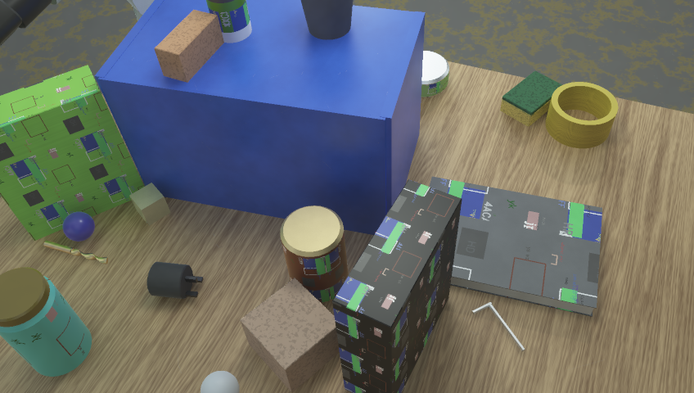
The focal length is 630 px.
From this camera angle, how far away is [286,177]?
2.639 ft

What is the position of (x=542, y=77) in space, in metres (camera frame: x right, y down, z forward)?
(0.308, -0.188, 0.991)

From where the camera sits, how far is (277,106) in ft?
2.33

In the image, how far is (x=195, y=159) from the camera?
82.6cm

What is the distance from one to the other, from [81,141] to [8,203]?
0.13 m

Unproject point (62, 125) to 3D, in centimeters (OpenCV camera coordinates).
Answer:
(-35.2, -8.8, 77.7)

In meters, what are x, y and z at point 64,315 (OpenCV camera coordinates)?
(-0.314, 0.132, 0.697)

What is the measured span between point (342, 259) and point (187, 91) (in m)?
0.27

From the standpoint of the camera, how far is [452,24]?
2.30 metres

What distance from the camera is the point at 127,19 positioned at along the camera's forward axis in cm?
243.7

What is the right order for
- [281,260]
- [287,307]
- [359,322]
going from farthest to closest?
[281,260] > [287,307] > [359,322]

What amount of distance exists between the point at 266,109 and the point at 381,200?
0.18m

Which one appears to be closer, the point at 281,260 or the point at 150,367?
the point at 150,367

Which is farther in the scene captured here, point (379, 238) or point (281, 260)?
point (281, 260)

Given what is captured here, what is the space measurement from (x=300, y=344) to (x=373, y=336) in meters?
0.14

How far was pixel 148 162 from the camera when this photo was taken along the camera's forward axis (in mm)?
859

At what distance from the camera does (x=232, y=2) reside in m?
0.74

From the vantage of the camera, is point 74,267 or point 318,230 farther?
point 74,267

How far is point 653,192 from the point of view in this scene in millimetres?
871

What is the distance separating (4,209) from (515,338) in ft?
2.41

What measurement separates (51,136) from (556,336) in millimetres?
660

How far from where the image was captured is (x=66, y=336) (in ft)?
2.32

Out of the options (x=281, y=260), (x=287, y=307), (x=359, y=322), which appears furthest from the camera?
(x=281, y=260)
